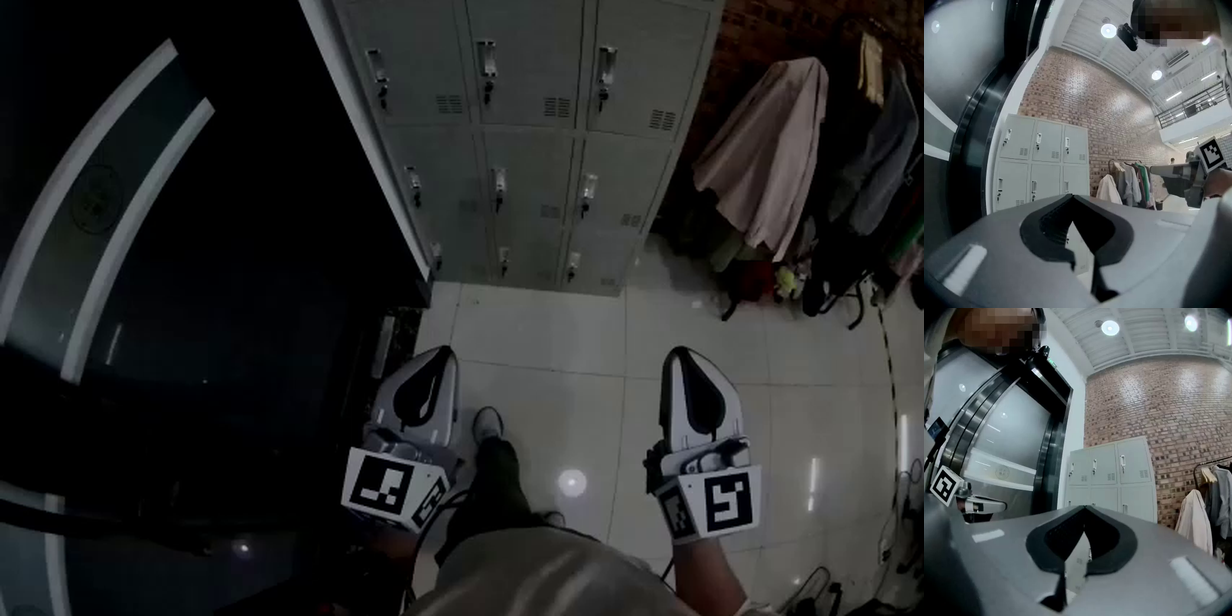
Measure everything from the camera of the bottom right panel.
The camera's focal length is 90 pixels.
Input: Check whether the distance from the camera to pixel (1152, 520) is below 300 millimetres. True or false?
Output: false
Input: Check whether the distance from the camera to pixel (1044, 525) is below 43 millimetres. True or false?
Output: false
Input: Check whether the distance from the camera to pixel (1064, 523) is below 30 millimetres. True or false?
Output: false
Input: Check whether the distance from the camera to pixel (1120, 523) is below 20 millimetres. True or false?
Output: false
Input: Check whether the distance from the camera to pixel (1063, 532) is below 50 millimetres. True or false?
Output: false
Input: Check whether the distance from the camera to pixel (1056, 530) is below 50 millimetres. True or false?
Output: false
